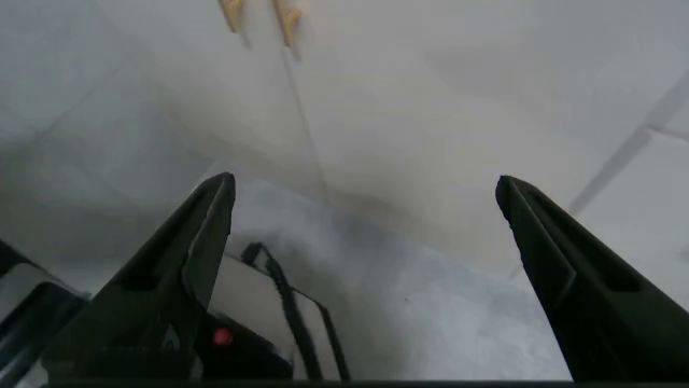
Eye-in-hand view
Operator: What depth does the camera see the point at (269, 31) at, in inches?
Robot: about 15.7 in
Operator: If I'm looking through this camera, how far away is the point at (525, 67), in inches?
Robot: about 11.4 in
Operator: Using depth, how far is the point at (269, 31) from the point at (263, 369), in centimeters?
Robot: about 47.0 cm
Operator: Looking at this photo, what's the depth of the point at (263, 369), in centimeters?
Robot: about 53.0 cm
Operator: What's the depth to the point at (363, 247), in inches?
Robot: about 33.5 in
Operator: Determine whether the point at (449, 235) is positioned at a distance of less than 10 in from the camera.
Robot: no
